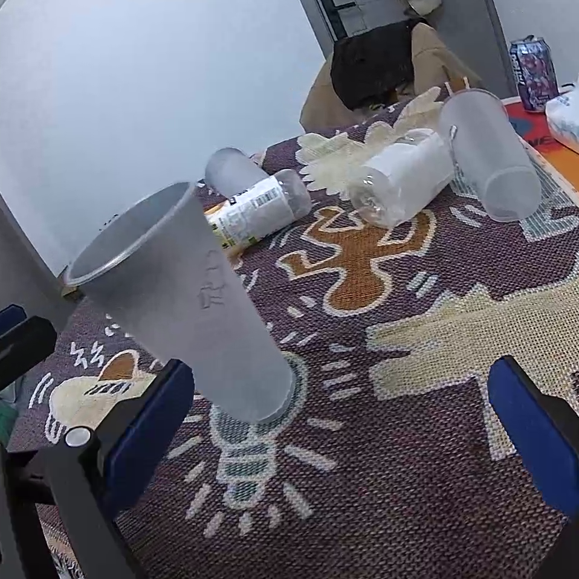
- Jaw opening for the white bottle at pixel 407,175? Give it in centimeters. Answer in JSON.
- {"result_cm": 7}
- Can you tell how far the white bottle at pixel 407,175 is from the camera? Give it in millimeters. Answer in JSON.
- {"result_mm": 331}
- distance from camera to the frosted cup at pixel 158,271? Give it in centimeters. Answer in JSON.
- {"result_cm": 15}
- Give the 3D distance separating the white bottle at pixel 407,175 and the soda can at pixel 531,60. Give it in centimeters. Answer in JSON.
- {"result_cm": 31}
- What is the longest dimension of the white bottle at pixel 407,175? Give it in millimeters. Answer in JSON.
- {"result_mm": 113}
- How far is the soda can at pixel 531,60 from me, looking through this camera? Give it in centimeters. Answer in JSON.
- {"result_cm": 43}
